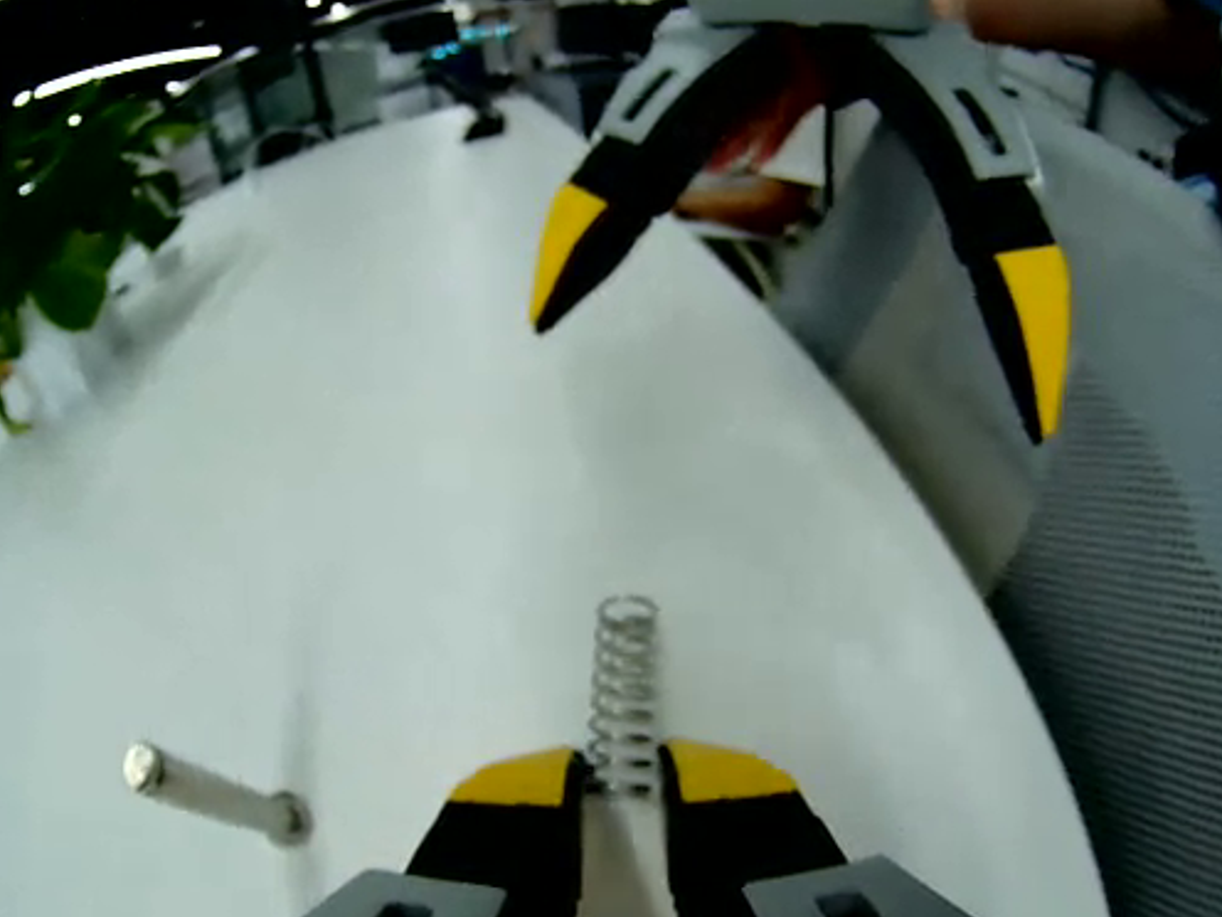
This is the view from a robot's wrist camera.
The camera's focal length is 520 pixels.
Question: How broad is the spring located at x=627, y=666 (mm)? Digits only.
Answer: 17

